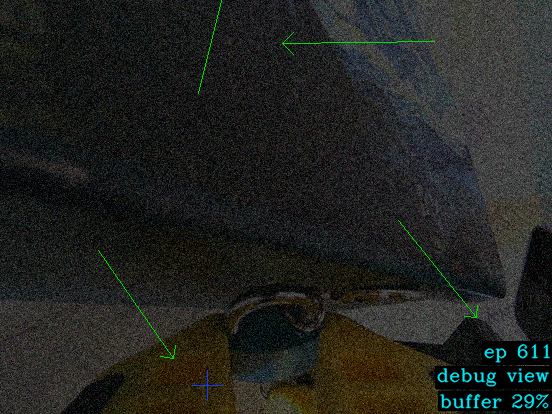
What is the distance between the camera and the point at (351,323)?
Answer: 8.3 cm.
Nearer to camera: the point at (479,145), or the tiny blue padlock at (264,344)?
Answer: The tiny blue padlock at (264,344).
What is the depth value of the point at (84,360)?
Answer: 10.4 cm.
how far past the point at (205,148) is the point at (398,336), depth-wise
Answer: 23.3 cm.
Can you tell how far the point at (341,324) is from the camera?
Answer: 8.2 cm.
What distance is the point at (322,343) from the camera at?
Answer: 7.3 cm.
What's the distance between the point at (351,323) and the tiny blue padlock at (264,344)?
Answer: 2.3 cm.
